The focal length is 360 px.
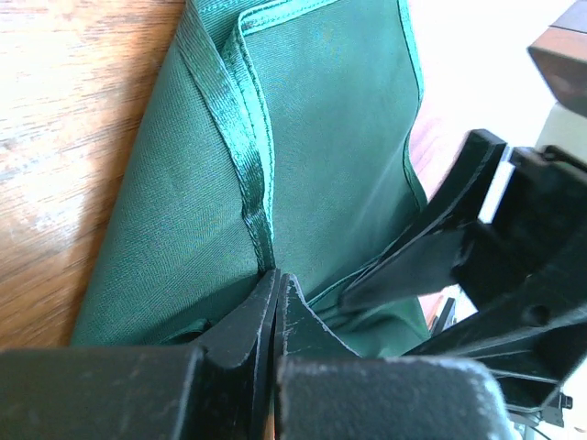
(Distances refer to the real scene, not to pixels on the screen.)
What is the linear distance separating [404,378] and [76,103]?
0.090 m

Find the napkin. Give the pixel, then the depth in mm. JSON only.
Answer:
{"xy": [312, 119], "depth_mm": 154}

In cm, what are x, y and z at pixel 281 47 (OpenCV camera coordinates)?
(-0.7, -6.4, 13.0)

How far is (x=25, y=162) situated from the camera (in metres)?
0.076

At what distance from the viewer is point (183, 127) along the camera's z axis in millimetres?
97

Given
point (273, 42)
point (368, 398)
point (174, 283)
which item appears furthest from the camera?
point (273, 42)

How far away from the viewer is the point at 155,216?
95 millimetres

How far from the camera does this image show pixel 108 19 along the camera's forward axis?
0.280 ft

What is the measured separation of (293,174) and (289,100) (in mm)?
30

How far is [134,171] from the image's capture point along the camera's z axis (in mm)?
91

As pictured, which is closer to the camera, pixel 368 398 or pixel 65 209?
pixel 368 398

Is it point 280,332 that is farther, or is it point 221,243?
point 221,243

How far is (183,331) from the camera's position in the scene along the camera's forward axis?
0.111 meters

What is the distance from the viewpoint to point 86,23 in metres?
0.082

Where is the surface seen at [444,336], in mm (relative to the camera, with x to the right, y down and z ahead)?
(63, 50, 155)

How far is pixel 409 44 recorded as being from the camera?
0.712 feet

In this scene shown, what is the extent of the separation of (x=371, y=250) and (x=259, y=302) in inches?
5.74

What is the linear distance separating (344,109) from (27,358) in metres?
0.162
